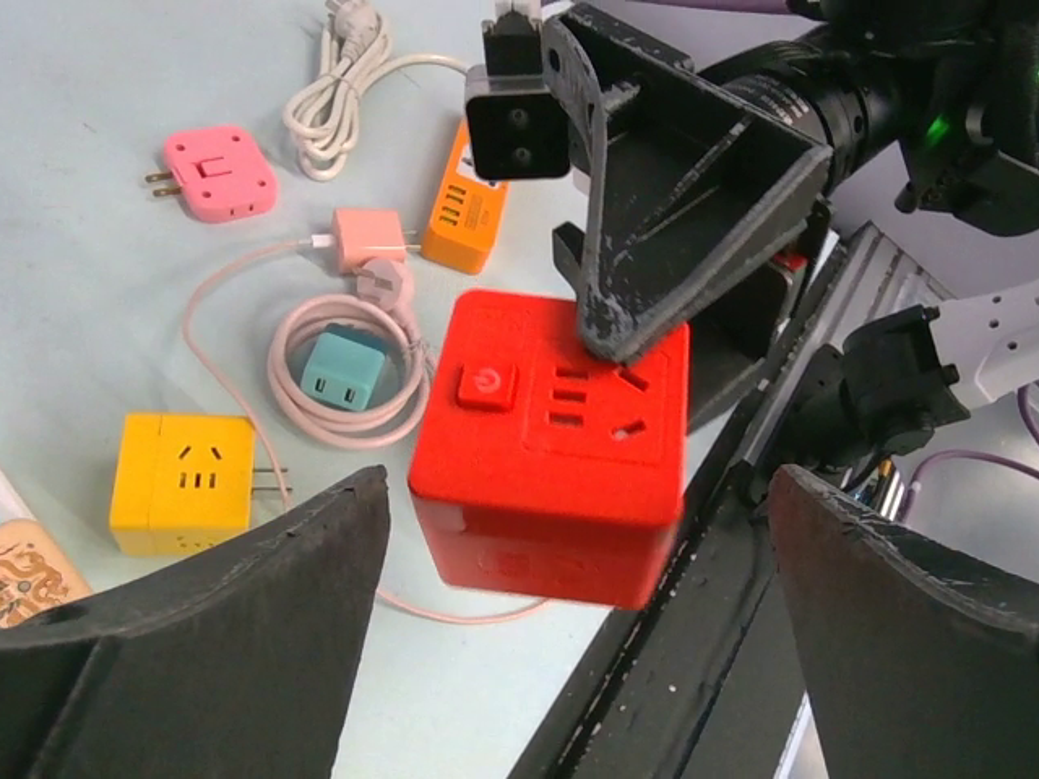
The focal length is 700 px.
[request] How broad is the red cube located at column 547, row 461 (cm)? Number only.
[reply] 5.7
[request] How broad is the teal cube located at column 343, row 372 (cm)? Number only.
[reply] 4.3
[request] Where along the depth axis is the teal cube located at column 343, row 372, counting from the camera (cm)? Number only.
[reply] 41.7
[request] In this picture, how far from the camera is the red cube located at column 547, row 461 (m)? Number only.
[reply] 0.150
